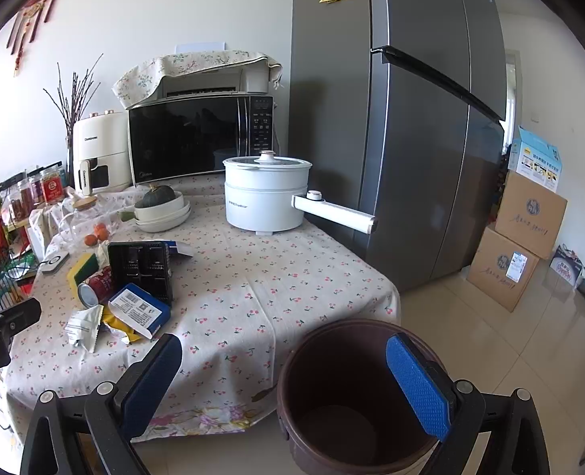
The actual distance between the grey fridge at (423, 124) and the brown bin at (347, 392) is close to 71 cm.
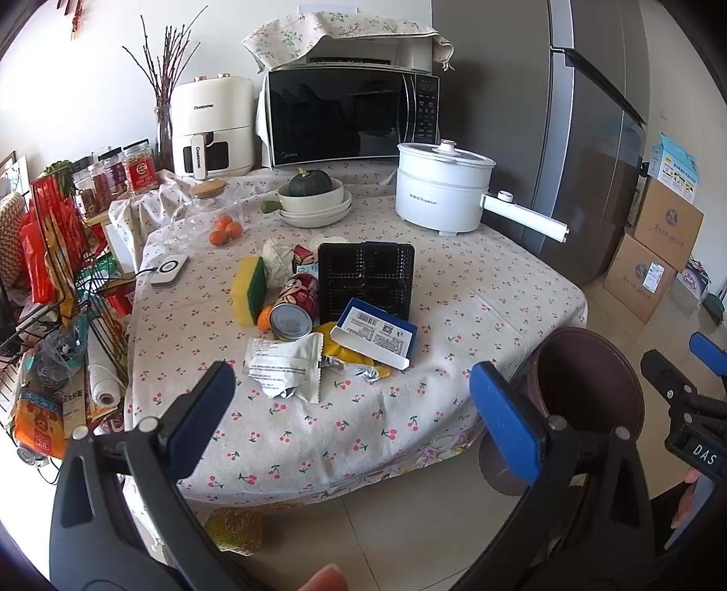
The actual distance between the black plastic tray at (366, 277) and the microwave at (350, 116) is close to 47 cm.
